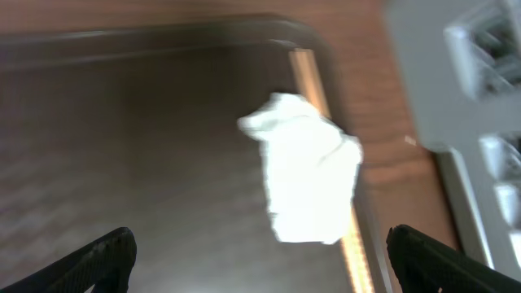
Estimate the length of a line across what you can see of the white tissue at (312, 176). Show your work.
Physical size ≈ 13.3 cm
Edges: (285, 93), (334, 242)
Apparent size = √((334 - 285)² + (242 - 93)²) = 157 px
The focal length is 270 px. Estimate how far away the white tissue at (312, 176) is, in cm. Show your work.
Distance from the camera = focal length × physical size / apparent size = 270 × 13.3 / 157 = 22.9 cm
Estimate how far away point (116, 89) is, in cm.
19.1
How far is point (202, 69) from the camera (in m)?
0.212
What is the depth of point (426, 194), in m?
0.267
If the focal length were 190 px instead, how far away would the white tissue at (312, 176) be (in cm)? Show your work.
Distance from the camera = focal length × physical size / apparent size = 190 × 13.3 / 157 = 16.1 cm
